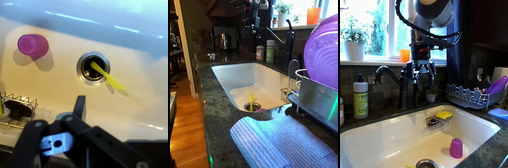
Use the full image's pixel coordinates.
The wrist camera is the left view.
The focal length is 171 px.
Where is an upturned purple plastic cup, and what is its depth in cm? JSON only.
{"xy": [32, 45], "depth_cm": 47.7}
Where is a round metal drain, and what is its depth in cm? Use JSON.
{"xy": [80, 67], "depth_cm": 57.9}
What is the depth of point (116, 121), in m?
0.588
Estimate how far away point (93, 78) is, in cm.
58.5
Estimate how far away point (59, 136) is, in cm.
11.2
